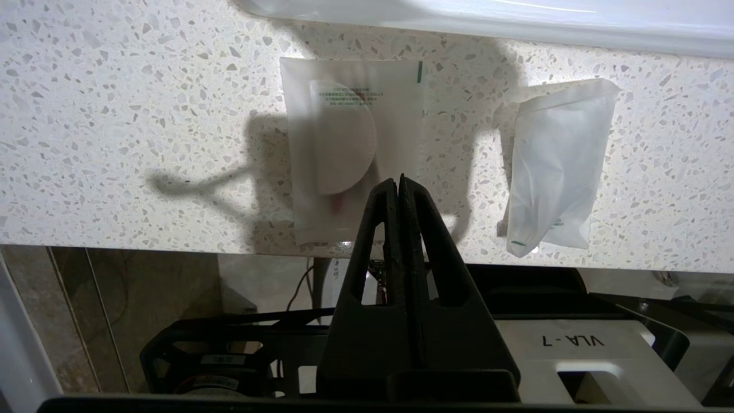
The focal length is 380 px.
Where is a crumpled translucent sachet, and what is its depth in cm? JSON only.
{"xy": [553, 172], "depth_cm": 17.9}
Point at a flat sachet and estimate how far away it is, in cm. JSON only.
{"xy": [395, 97], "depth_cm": 17.6}
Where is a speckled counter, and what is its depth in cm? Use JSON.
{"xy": [115, 115], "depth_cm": 18.2}
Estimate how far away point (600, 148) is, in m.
0.192
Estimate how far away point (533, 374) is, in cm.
31.8
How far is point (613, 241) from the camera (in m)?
0.229
